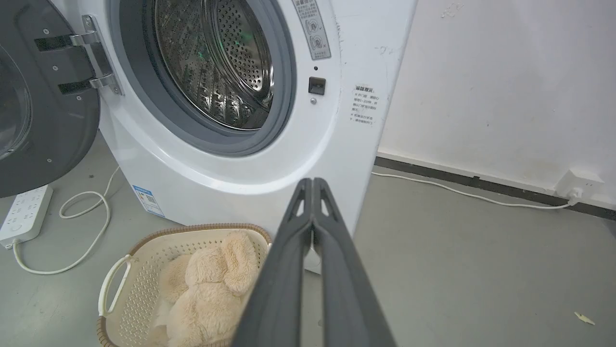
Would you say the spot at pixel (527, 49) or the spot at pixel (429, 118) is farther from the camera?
the spot at pixel (429, 118)
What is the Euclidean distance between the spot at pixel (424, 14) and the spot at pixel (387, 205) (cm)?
roughly 57.5 cm
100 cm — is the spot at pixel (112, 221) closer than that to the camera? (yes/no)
yes
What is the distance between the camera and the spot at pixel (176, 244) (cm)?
roughly 53.5 cm
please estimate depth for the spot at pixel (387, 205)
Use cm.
roughly 80.5 cm
